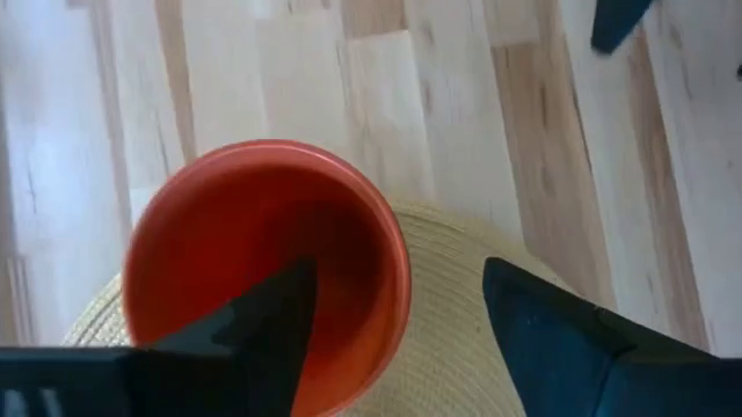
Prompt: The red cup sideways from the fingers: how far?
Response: left by 7 cm

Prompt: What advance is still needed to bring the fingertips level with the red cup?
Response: 2 cm

